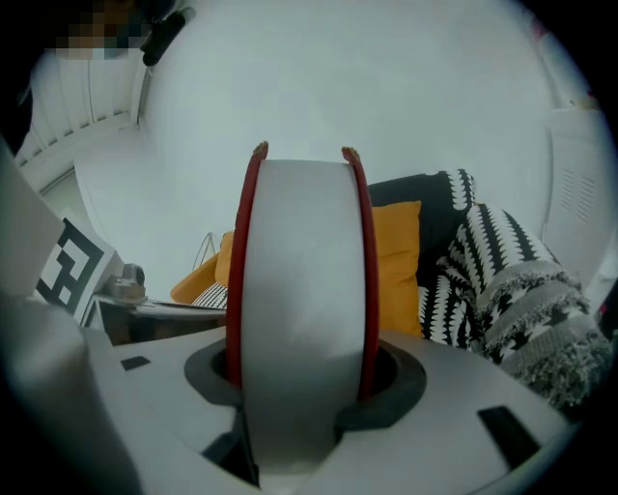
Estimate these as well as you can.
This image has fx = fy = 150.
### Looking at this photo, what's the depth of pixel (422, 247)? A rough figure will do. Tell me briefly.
38 centimeters or so.

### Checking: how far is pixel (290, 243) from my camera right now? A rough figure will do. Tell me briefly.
8 centimeters from the camera.

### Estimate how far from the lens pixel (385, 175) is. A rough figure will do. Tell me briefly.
Depth: 42 centimeters.

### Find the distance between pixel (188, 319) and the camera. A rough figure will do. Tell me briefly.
Depth: 10 centimeters.

